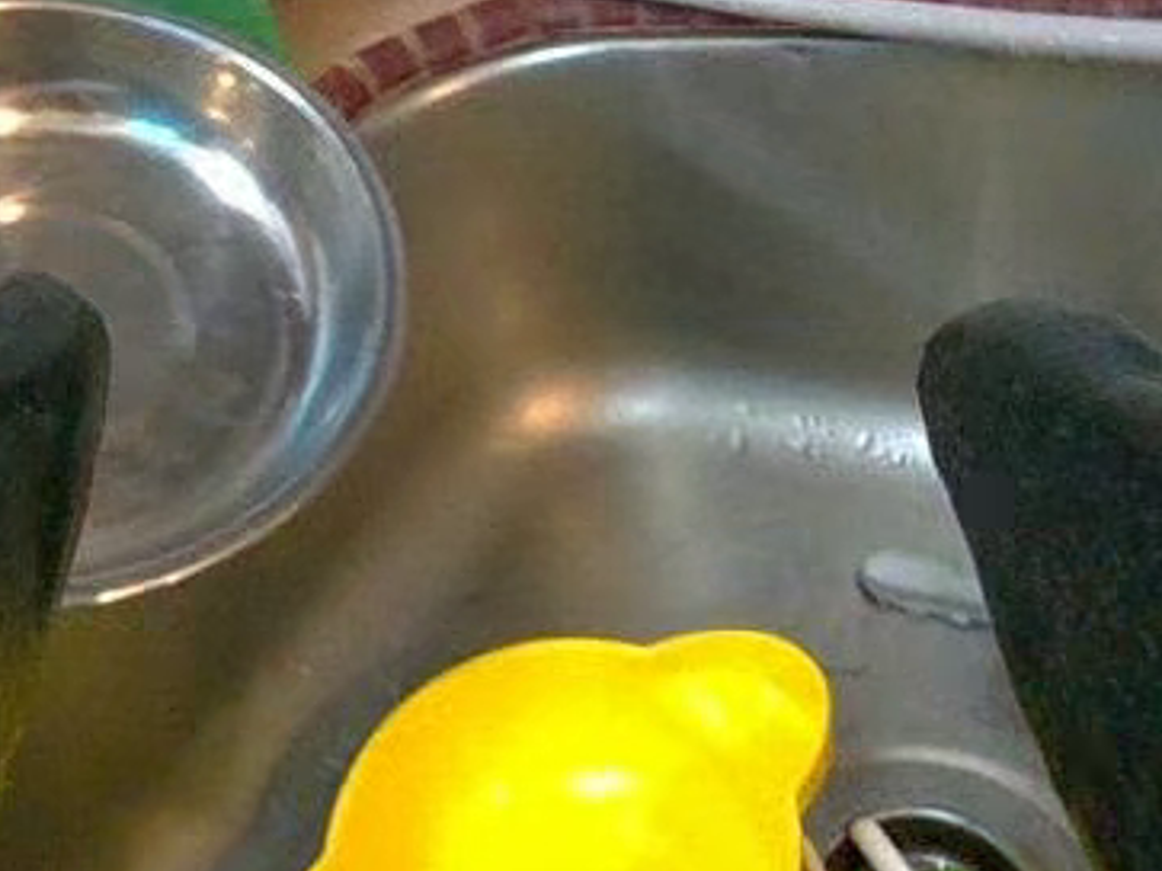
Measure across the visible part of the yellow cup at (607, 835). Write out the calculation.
Physical size: about 10.6 cm
Edges: (328, 835), (798, 835)
Size in the image = 798 - 328 = 470 px
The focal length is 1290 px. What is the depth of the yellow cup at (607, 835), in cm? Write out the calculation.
Distance from the camera = focal length * physical size / size in the image = 1290 * 10.6 / 470 = 29.1 cm
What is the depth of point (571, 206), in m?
0.414
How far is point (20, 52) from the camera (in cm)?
30.6
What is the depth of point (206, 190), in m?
0.303
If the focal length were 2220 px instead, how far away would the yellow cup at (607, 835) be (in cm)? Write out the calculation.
Distance from the camera = focal length * physical size / size in the image = 2220 * 10.6 / 470 = 50.1 cm
